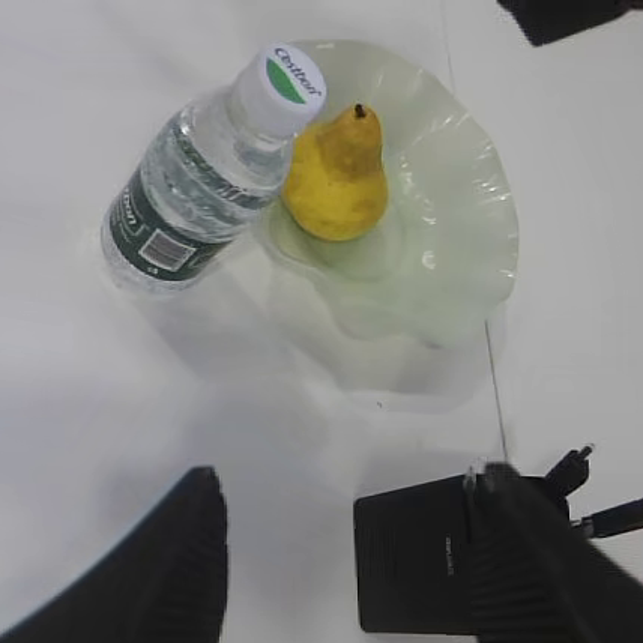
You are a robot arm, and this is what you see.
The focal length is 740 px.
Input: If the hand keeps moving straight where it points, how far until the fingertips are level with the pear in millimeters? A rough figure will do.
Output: 346
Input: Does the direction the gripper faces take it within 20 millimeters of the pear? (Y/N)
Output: N.
